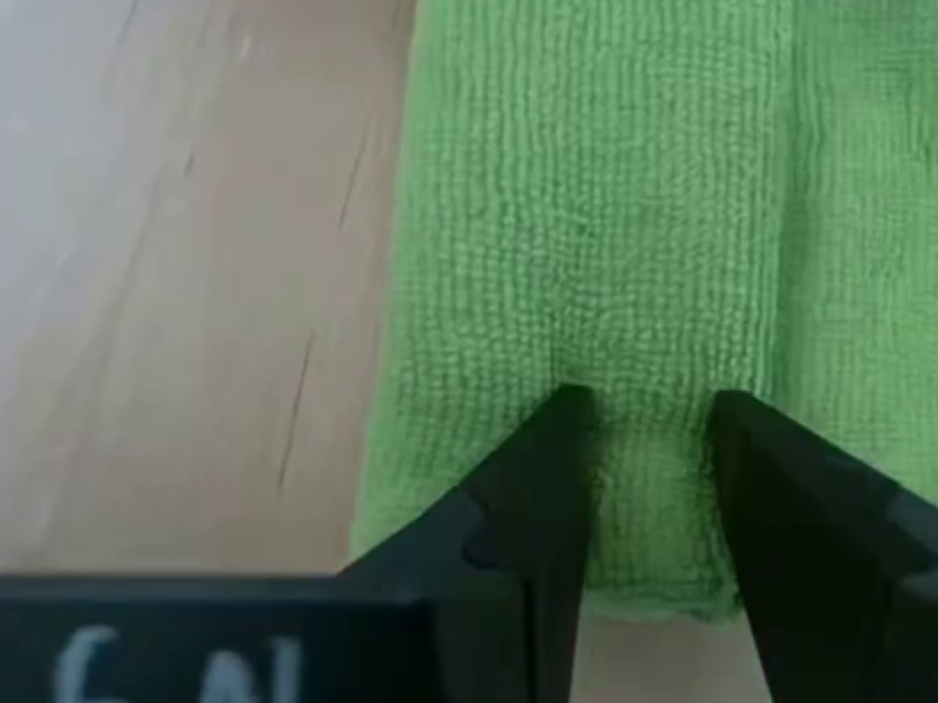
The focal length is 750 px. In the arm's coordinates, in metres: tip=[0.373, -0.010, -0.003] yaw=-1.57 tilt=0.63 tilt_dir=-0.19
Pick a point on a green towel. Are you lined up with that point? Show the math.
Green towel: pixel (820, 167)
Spot straight below the gripper: (641, 440)
Gap right in the image: about 0.032 m
Gap up in the image: about 0.046 m
Image right, in the arm's axes = (cos(yaw), sin(yaw)) = (cos(-1.57), sin(-1.57)) = (0.001, -1.000)
Image up, in the arm's axes = (-sin(yaw), cos(yaw)) = (1.000, 0.001)
Move = gap right * image right + gap up * image up = 0.032 * (0.001, -1.000) + 0.046 * (1.000, 0.001) = (0.046, -0.032) m
New position = tip + move = (0.373, -0.010) + (0.046, -0.032) = (0.419, -0.042) m
Length of the move = sqrt(0.046^2 + (-0.032)^2) = 0.056 m
Lined up (within 0.02 m)? 0.056 >= 0.02, so no
